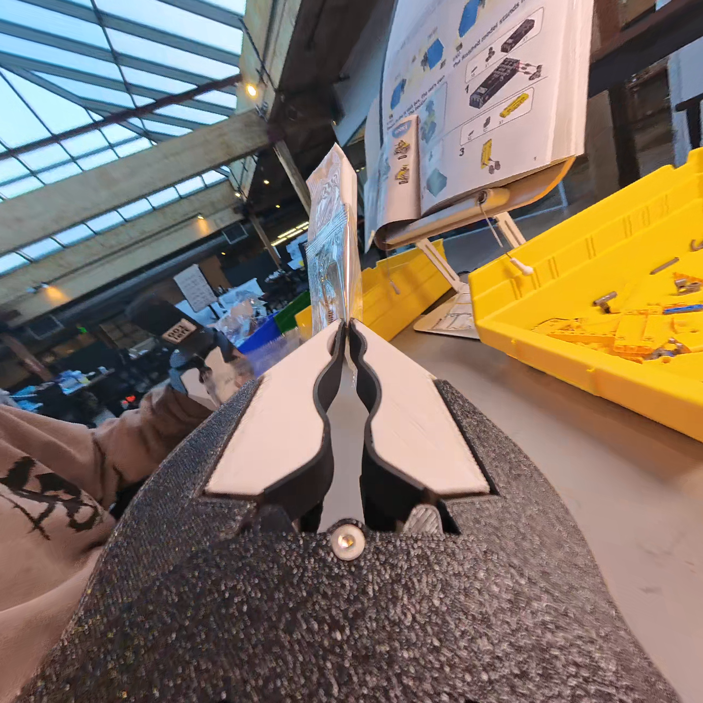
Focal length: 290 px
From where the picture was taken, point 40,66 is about 4437 millimetres away.
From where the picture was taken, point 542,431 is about 230 millimetres away.
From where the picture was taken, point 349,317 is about 141 millimetres away.
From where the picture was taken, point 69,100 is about 4803 millimetres away.
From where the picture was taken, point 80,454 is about 451 millimetres away.
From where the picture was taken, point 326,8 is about 3735 millimetres away.
